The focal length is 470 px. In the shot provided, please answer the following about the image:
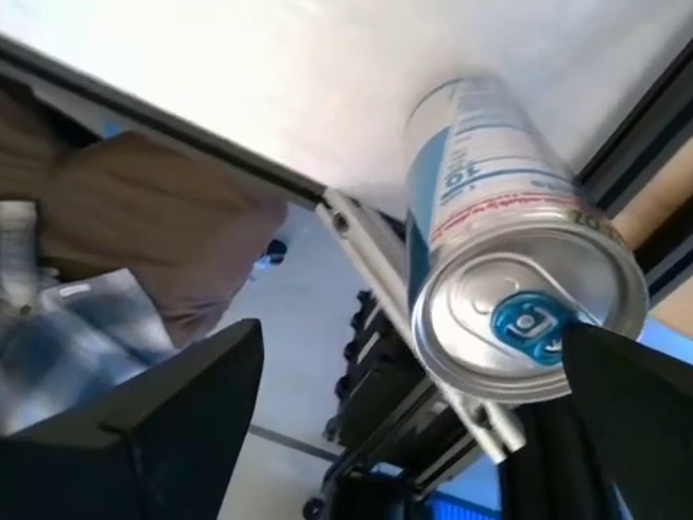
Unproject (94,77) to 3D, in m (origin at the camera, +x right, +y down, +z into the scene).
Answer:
(-0.123, -0.090, 0.237)

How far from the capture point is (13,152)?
62.1cm

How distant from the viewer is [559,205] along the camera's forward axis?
4.10 inches

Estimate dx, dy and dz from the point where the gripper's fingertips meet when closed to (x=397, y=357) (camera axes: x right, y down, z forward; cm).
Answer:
(2.0, 5.3, 23.4)

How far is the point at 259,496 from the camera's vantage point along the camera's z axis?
172.1 centimetres

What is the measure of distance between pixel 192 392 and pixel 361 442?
12.18 inches

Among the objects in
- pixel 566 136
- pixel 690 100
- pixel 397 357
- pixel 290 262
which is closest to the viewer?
pixel 690 100

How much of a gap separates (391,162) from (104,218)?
51.3 cm

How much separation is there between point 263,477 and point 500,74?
182.9 cm

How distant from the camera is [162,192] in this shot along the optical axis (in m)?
0.619

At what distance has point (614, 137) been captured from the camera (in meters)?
0.202

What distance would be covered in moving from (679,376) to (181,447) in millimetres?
80

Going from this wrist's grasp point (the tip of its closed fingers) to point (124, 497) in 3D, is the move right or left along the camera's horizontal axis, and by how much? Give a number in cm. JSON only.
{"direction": "left", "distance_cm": 4.6}

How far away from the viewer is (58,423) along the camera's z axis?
6.3 cm

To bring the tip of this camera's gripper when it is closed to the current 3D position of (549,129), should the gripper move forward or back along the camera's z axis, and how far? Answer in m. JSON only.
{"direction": "forward", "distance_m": 0.101}

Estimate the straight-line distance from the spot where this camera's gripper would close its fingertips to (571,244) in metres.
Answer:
0.041

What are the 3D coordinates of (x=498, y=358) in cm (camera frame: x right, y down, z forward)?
(4.1, 2.6, 12.3)

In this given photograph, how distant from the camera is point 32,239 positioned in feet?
2.050

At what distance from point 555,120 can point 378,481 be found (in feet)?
0.971

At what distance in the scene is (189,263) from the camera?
0.635 meters

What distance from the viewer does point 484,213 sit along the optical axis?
10.8 centimetres

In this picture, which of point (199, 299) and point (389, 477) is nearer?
point (389, 477)

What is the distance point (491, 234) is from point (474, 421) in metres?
0.101

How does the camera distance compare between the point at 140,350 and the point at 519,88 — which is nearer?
the point at 519,88

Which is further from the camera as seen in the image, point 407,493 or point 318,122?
point 407,493

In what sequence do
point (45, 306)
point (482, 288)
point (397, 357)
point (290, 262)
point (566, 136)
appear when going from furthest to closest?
point (290, 262)
point (45, 306)
point (397, 357)
point (566, 136)
point (482, 288)

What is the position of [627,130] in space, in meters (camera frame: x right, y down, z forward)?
(0.124, -0.057, 0.197)
